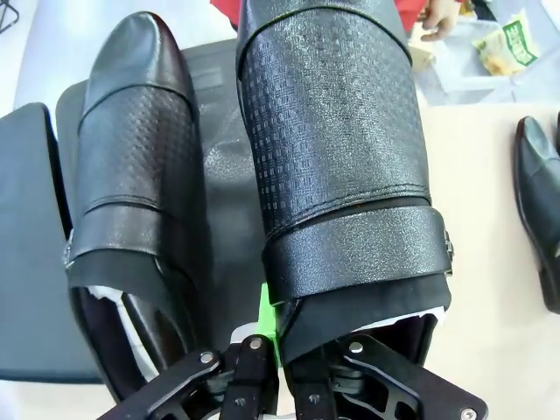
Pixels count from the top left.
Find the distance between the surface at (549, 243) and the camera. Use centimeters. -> 28.5 cm.
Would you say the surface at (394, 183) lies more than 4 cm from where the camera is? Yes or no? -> Yes.
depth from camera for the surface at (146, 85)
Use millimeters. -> 165 mm.
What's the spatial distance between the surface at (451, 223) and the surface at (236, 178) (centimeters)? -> 24.8 cm.
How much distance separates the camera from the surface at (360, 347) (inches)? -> 3.7 in.
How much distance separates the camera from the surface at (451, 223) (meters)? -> 0.322 m.
